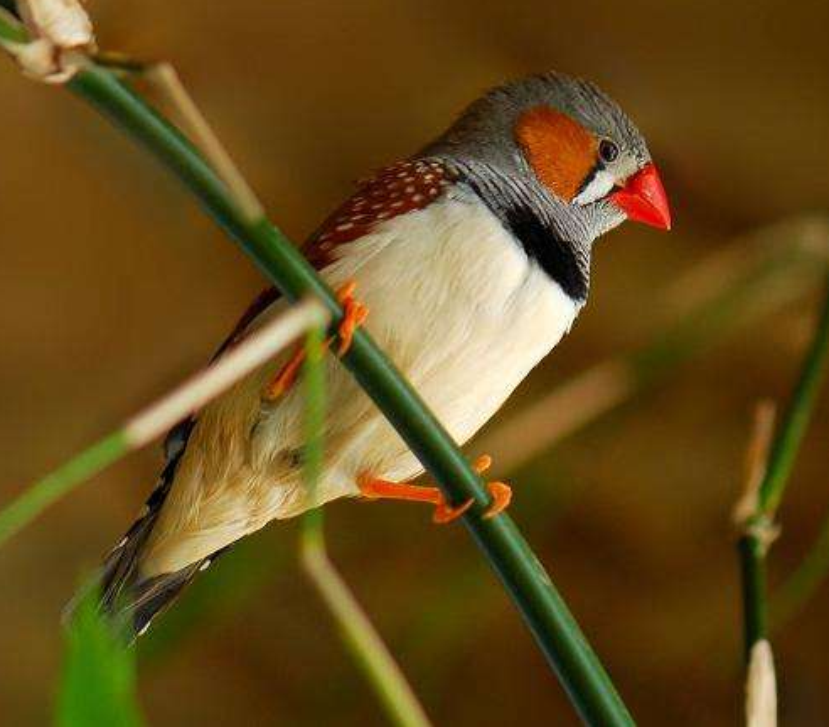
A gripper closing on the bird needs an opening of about 44 millimetres.
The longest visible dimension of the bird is 96 millimetres.
